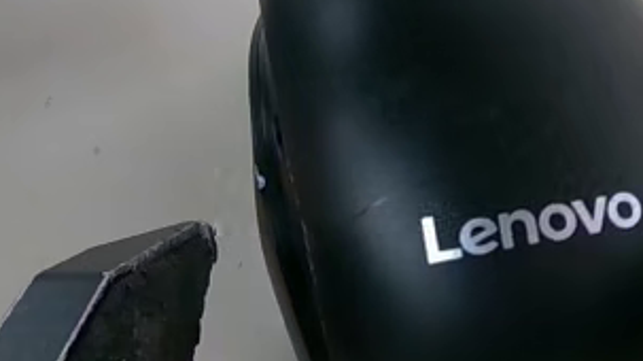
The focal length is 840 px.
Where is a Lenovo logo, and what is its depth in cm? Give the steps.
Pixel: (514, 228)
Opposite edges: (422, 241), (641, 213)
Size in pixels = sqrt((641 - 422)^2 + (241 - 213)^2) = 221 px
Real size: about 2.9 cm
Distance from the camera = focal length * real size / size in pixels = 840 * 2.9 / 221 = 11.0 cm
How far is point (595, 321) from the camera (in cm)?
10.3
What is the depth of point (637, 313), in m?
0.10
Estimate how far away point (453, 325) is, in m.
0.10
